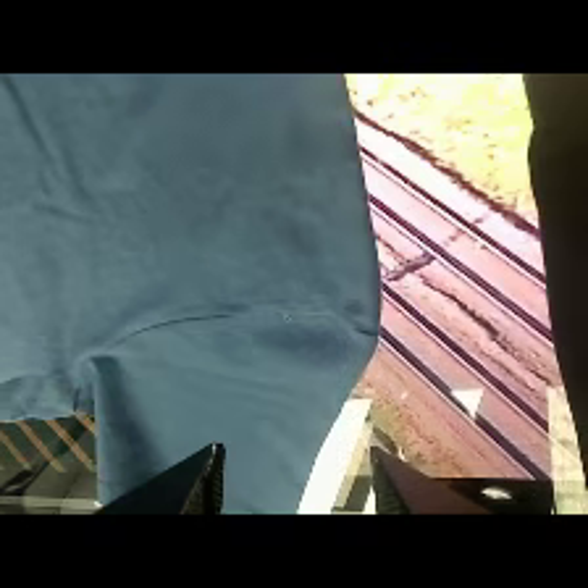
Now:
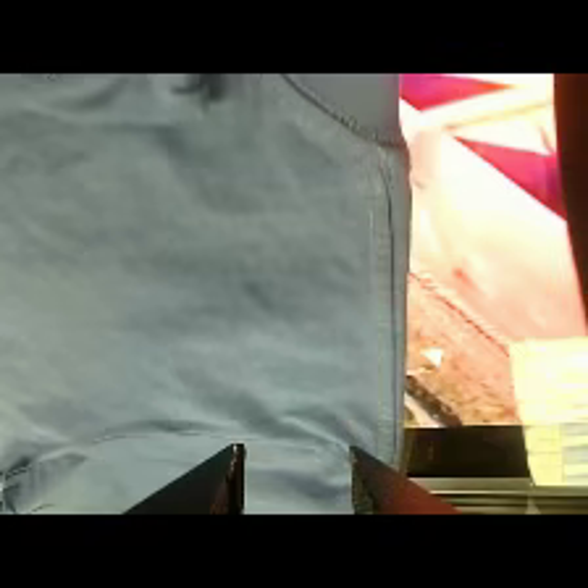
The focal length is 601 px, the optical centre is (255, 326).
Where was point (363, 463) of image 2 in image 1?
on the gripper
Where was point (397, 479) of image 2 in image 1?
on the gripper
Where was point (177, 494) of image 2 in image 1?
on the gripper
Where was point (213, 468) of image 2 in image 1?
on the gripper
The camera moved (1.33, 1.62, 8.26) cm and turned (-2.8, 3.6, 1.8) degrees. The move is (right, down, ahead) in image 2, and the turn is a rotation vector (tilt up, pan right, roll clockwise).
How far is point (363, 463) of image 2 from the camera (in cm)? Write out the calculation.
In image 1: it moves with the camera, so can't triangulate
Estimated depth ≈ 17.4 cm
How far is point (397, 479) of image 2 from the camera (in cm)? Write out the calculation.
In image 1: it moves with the camera, so can't triangulate
Estimated depth ≈ 16.0 cm
